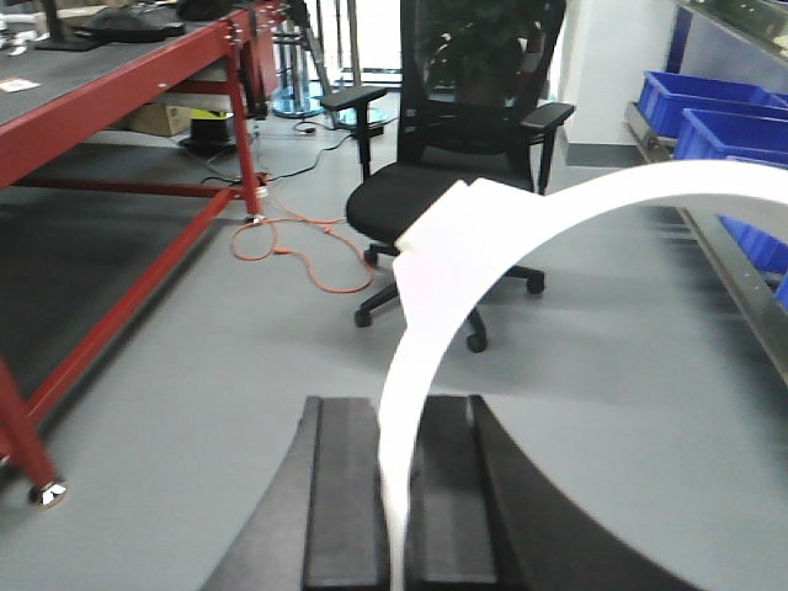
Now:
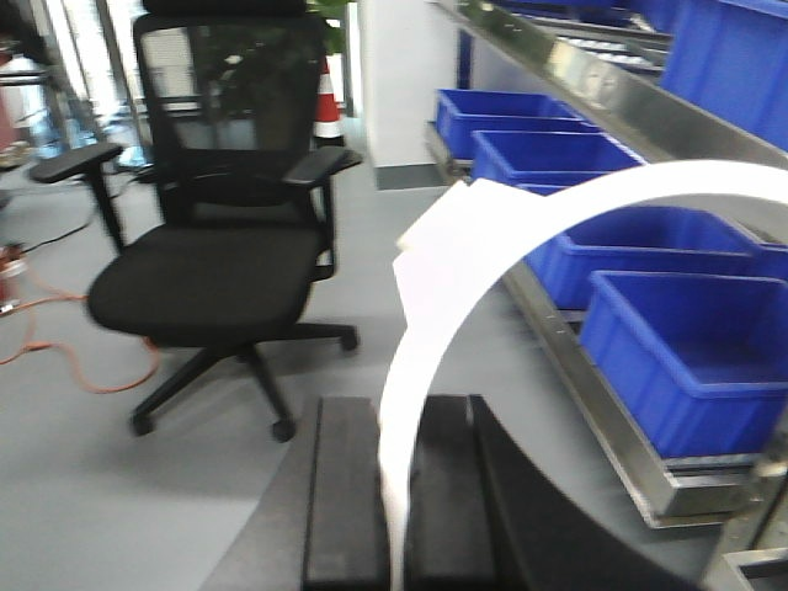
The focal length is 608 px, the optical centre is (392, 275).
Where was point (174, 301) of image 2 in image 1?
[396, 217]
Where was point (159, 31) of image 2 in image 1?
out of view
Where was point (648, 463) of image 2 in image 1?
out of view
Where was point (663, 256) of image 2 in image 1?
out of view
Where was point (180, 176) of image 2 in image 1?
[418, 122]
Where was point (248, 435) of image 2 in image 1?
hidden
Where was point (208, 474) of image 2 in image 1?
hidden
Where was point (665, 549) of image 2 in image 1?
out of view
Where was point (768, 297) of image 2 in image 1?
out of view
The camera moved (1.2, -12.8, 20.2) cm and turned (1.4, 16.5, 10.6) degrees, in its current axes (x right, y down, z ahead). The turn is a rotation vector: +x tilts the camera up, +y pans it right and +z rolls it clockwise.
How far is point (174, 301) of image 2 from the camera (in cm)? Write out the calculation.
Same point in image 1: (396, 217)
Lens distortion: small
Corrected for the turn = (396, 217) rotated by (-1.4, -16.5, -10.6) degrees = (207, 247)
Shift in y = 247 - 301 = -54 px
Pixels from centre = 247 - 275 = -28 px
Depth = (focal length · move down - pixels from centre · move ahead) / shift = (608 · (-12.8) - (-28) · 20.2) / (-54) = (-7782.4 - (-565.6)) / (-54) = -7216.8 / (-54) = 133.6 cm
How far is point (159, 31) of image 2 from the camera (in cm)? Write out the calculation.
Same point in image 1: out of view, so can't triangulate
Depth ≈ 151.2 cm
